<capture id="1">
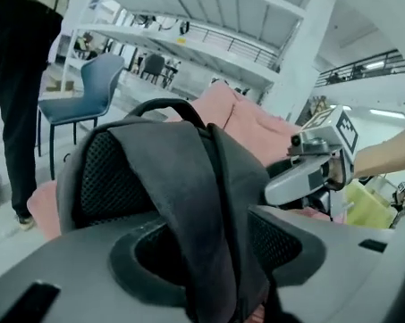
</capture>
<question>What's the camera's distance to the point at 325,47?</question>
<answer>286.0 centimetres</answer>
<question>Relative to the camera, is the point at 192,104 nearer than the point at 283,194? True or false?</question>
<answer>false</answer>
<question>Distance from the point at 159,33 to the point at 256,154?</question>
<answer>85.8 centimetres</answer>
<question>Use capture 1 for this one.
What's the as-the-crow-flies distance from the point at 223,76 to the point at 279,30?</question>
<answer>61.4 centimetres</answer>
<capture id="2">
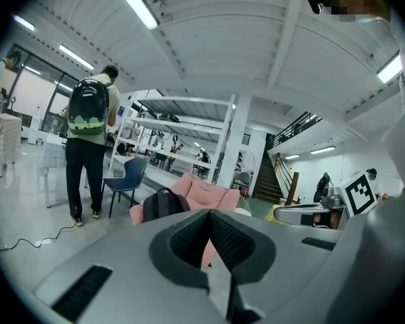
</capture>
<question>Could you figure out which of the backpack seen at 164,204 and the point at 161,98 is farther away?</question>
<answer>the point at 161,98</answer>
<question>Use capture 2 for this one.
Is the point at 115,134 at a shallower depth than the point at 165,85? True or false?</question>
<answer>false</answer>
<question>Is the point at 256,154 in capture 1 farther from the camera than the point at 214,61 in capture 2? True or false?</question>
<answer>false</answer>
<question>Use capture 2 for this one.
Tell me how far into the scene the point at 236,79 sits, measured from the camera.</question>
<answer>168.8 centimetres</answer>
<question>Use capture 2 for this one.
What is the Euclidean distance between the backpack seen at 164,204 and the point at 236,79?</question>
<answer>239.5 centimetres</answer>
